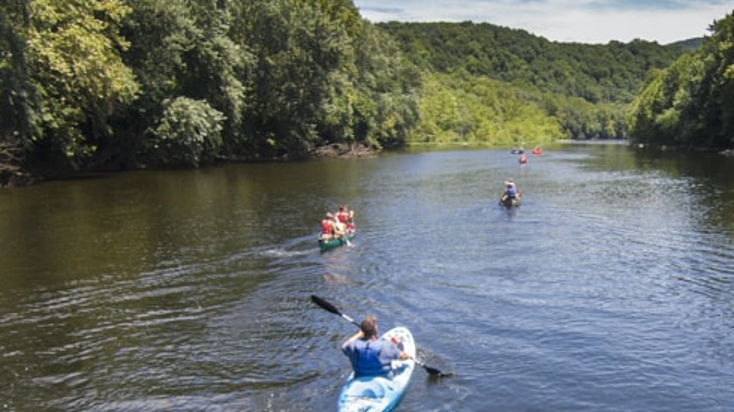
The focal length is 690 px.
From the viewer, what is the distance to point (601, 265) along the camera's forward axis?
67.6ft

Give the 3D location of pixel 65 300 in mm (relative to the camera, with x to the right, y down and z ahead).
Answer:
(-7488, 2407, 18022)

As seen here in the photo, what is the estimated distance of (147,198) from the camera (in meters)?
38.9

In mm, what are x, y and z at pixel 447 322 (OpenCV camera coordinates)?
(1857, 2701, 15573)

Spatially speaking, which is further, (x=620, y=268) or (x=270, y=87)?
(x=270, y=87)

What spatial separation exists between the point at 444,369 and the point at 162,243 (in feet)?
50.9

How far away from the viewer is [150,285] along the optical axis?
19472 millimetres

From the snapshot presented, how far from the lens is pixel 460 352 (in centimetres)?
1361

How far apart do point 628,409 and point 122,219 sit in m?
25.4

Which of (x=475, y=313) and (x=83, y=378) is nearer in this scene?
(x=83, y=378)

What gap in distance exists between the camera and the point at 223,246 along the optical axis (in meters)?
25.0

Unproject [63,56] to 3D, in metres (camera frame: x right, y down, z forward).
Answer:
(-17.35, -8.54, 42.70)

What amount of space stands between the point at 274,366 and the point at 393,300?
5113 mm

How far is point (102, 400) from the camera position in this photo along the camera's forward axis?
1184 centimetres

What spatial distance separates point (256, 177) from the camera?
52.3 m

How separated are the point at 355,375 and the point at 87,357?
573 centimetres

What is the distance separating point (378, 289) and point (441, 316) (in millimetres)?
3155

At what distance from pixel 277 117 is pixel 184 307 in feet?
190

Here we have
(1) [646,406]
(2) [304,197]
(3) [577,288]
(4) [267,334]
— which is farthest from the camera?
(2) [304,197]

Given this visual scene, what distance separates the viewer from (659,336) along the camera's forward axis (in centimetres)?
1395

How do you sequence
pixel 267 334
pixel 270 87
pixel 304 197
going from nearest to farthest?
1. pixel 267 334
2. pixel 304 197
3. pixel 270 87

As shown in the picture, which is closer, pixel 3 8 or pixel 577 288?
pixel 577 288

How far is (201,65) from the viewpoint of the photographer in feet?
191
